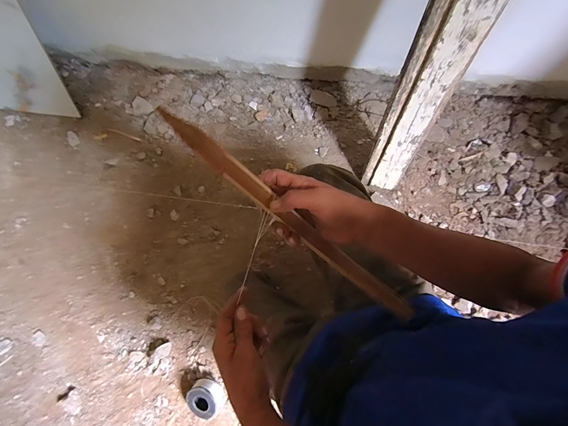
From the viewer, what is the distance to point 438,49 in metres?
0.516

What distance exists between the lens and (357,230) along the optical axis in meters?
0.372

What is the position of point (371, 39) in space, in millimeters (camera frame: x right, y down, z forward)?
(261, -520, 869)

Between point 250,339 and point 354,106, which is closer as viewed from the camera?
point 250,339

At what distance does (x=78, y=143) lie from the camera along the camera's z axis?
3.320ft

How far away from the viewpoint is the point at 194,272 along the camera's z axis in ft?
2.870

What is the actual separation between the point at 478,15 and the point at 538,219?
686mm

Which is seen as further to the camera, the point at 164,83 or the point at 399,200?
the point at 164,83

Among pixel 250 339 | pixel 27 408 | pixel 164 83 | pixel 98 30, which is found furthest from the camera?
pixel 164 83

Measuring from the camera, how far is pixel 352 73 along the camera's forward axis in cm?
95.1

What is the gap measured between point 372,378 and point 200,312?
0.582 m

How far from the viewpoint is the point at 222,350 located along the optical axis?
0.384 meters

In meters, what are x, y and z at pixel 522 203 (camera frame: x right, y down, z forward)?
(0.720, -0.030, 0.877)

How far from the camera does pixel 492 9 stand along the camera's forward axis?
0.450 meters

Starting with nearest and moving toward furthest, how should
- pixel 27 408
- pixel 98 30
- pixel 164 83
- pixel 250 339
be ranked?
pixel 250 339
pixel 27 408
pixel 98 30
pixel 164 83

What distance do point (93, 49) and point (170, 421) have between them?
1.210 meters

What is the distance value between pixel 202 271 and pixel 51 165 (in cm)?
66.0

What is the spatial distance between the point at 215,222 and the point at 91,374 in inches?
21.54

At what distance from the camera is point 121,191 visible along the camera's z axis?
38.03 inches

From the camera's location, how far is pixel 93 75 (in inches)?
42.50

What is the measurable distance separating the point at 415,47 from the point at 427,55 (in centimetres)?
2.7

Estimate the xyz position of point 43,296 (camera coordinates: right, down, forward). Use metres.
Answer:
(-0.733, 0.256, 0.887)
